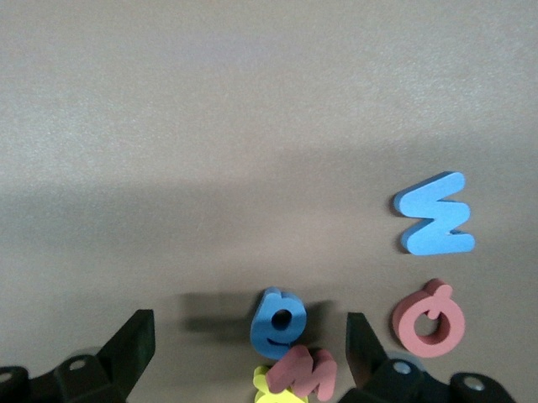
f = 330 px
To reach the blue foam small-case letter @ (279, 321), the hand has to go right.
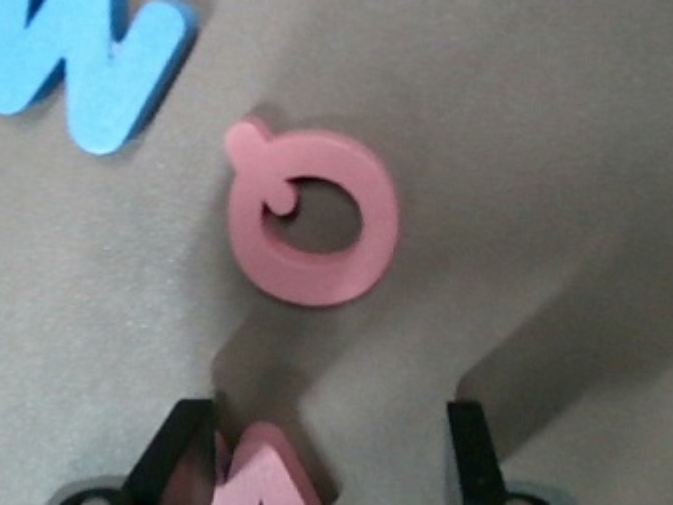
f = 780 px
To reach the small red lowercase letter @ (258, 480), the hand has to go left.
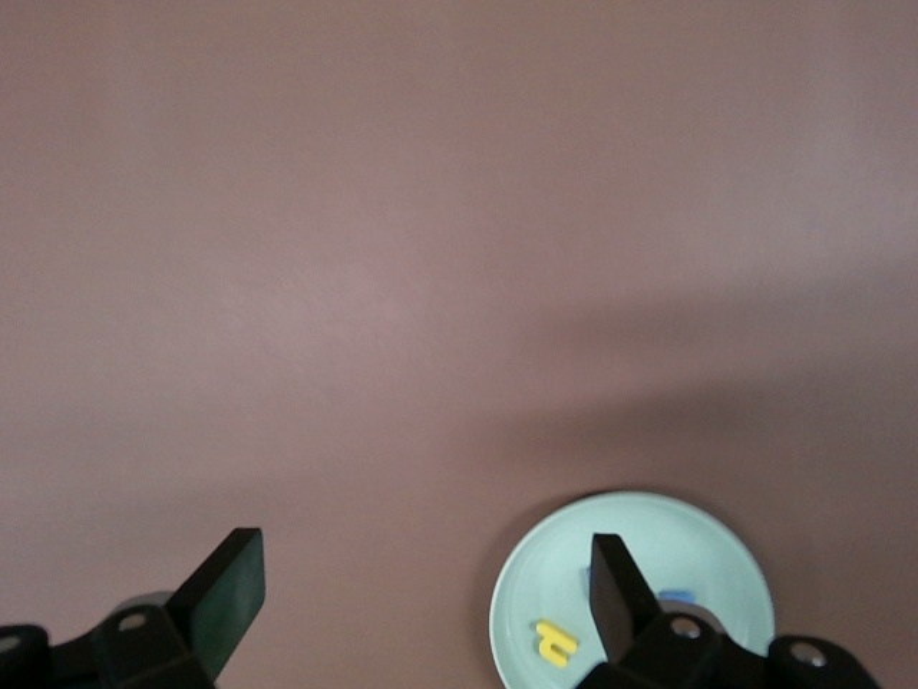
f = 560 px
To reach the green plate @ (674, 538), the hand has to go right.
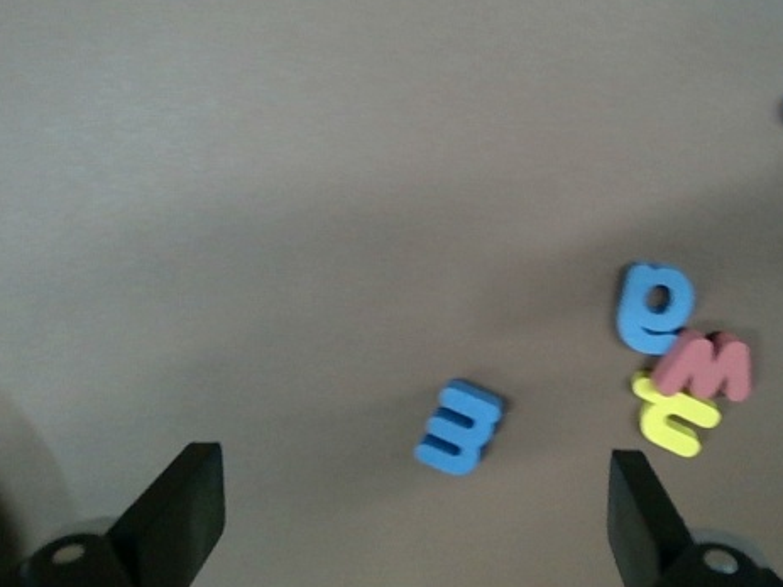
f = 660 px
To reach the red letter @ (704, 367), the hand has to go right.
